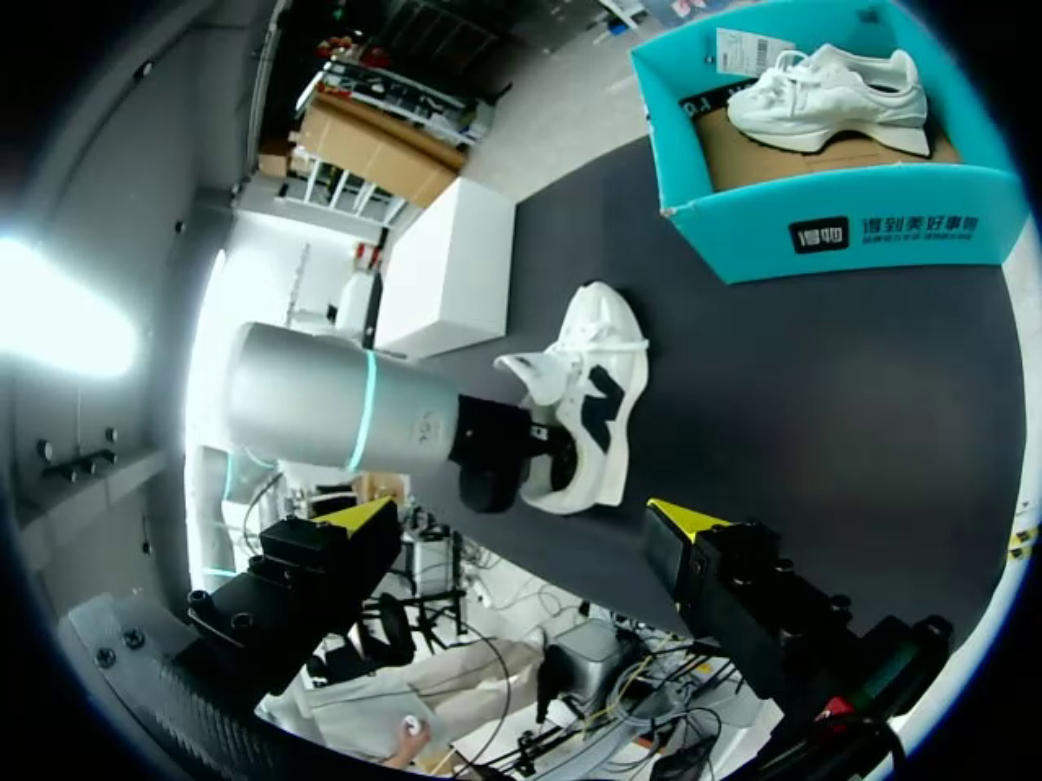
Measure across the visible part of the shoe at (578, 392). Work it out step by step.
Actual size ≈ 22.8 cm
Opposite edges: (564, 321), (601, 503)
Size in pixels = sqrt((601 - 564)^2 + (503 - 321)^2) = 186 px
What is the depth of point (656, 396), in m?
0.385
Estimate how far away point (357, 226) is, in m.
4.363
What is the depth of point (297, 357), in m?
0.194
